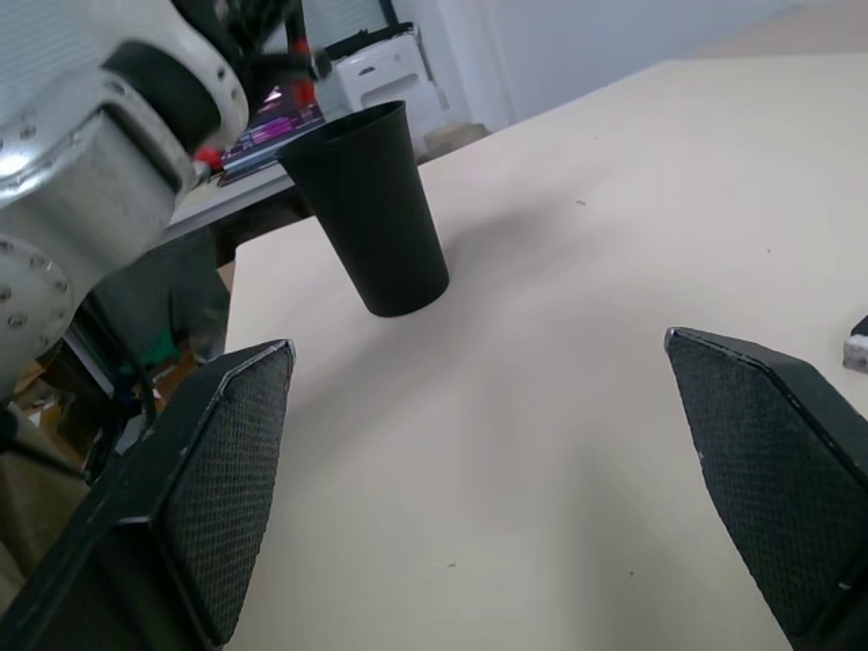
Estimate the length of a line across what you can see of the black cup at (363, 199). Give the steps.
Physical size ~ 13.7 cm
Opposite edges: (337, 119), (402, 315)
Apparent size = sqrt((402 - 337)**2 + (315 - 119)**2) = 206 px
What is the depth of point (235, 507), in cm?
7.2
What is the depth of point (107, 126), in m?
0.197
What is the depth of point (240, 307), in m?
0.458
